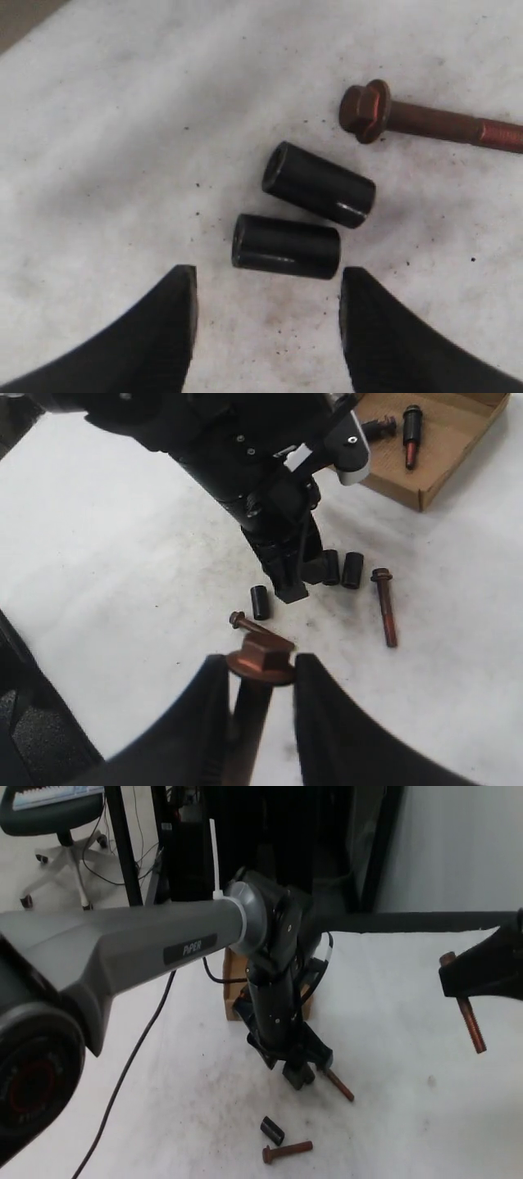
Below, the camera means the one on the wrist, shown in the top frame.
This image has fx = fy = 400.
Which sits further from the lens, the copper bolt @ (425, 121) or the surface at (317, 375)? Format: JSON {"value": "surface at (317, 375)"}
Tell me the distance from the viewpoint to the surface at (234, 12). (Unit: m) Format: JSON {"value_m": 0.125}
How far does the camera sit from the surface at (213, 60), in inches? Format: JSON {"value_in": 5.0}
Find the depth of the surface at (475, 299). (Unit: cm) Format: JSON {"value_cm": 15.9}
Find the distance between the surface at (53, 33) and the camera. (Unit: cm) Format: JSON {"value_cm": 12.0}
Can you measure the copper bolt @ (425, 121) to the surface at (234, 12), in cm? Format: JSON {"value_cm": 7.0}
